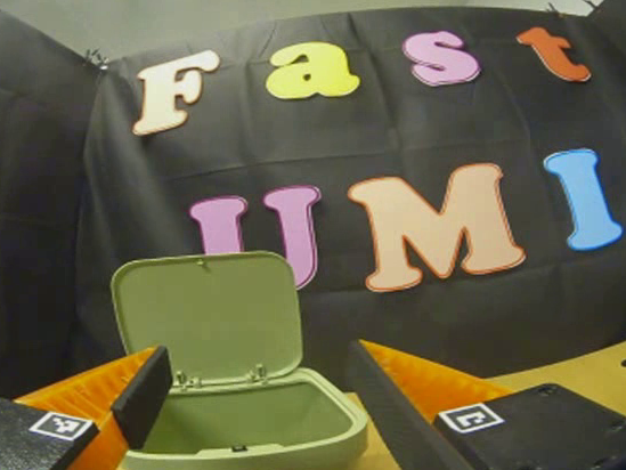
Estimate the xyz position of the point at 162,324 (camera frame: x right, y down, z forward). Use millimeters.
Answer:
(-153, 109, 342)

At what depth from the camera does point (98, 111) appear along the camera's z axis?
933mm

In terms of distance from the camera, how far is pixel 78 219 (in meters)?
0.83

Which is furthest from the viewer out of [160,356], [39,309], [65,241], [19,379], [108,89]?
[108,89]

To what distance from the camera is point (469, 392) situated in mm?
100

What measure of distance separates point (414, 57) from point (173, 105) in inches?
26.57

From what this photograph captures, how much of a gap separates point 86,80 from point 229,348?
1121 mm

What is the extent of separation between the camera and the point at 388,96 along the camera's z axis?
776 millimetres

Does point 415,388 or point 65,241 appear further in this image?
point 65,241

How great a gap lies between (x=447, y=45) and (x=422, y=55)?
0.266 feet

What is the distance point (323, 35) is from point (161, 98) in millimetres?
519

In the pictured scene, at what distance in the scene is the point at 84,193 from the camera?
0.86m

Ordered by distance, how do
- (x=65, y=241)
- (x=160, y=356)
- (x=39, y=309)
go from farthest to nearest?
(x=65, y=241) → (x=39, y=309) → (x=160, y=356)

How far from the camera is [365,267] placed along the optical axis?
2.462ft

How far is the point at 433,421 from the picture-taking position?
0.08m

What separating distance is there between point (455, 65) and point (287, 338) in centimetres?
80.1

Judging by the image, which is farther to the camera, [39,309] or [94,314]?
[94,314]

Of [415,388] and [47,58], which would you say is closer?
[415,388]

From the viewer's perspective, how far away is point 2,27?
51.5 centimetres

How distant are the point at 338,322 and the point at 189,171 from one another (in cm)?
53.8

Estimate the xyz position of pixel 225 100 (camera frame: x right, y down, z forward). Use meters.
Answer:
(-0.222, -0.398, 0.859)

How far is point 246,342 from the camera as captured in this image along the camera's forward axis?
37.2cm

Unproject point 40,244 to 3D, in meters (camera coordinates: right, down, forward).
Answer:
(-0.630, 0.040, 0.666)
